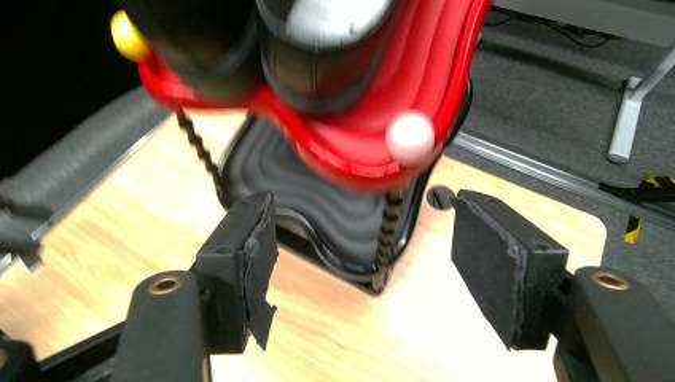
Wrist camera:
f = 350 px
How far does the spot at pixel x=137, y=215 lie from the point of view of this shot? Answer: roughly 591 mm
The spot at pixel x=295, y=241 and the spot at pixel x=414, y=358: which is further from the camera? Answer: the spot at pixel x=295, y=241
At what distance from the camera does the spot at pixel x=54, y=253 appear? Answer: roughly 562 mm
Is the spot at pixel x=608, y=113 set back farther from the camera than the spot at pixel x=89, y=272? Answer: yes
